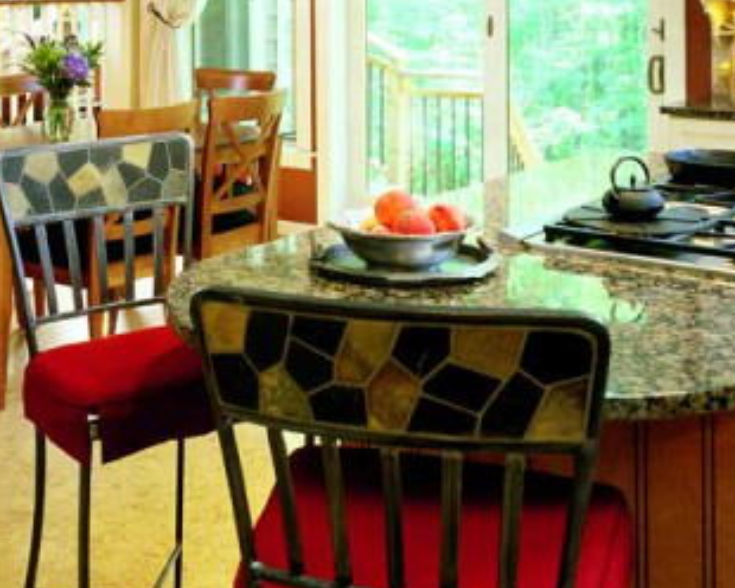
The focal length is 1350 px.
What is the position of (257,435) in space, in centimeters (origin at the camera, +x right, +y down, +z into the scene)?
(-35, 44, 421)

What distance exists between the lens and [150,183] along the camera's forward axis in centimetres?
246

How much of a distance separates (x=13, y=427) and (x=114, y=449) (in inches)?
93.1

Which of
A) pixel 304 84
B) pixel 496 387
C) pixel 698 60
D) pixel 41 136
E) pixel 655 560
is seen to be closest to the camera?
pixel 496 387

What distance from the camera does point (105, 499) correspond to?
3685 millimetres

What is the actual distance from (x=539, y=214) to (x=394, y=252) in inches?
28.6

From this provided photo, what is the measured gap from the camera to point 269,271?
2.21 metres

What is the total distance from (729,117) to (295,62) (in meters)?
2.95

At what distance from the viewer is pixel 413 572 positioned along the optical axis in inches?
60.5

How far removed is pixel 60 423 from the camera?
208 cm

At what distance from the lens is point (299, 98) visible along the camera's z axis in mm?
7645

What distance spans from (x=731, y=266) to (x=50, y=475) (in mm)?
2328

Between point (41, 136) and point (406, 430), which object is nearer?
point (406, 430)

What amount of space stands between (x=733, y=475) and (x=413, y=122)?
588cm

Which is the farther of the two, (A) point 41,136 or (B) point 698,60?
(B) point 698,60

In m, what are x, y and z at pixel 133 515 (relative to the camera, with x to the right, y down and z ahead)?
(-0.62, 0.59, 3.56)

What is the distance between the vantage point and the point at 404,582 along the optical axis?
1.47 m

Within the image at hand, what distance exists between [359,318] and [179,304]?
0.73 metres

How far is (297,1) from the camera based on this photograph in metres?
7.59

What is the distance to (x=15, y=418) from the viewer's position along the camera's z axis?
4414 mm

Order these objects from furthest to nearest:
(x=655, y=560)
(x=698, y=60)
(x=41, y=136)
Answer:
(x=698, y=60) > (x=41, y=136) > (x=655, y=560)

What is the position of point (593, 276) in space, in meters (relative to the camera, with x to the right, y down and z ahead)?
(0.36, -0.03, 2.20)

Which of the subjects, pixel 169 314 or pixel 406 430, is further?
pixel 169 314
